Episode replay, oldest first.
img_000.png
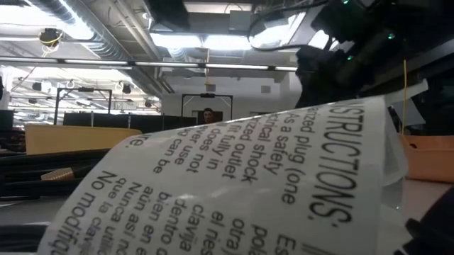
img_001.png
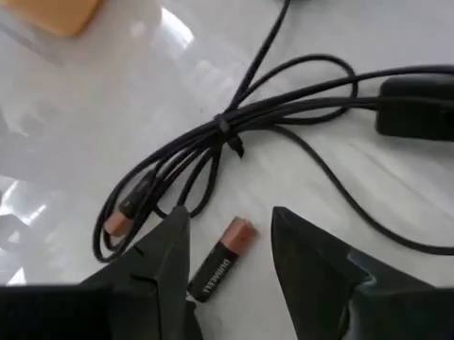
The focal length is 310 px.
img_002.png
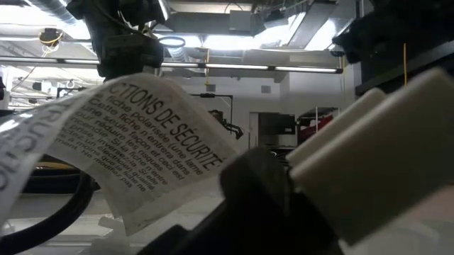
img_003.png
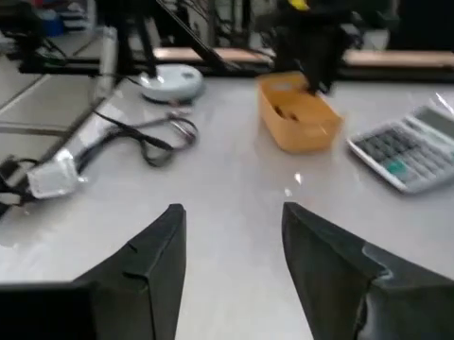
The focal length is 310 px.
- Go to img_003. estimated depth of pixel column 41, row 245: 340 mm.
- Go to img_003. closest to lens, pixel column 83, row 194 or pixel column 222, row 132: Pixel column 83, row 194.
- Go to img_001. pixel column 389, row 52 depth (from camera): 174 mm.
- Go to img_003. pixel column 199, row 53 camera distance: 655 mm.
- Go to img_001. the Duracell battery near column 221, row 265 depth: 169 mm.
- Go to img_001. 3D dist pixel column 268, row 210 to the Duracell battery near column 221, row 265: 40 mm.
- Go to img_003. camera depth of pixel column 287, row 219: 102 mm.
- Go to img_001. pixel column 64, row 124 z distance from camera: 270 mm.
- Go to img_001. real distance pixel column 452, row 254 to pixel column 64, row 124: 288 mm.
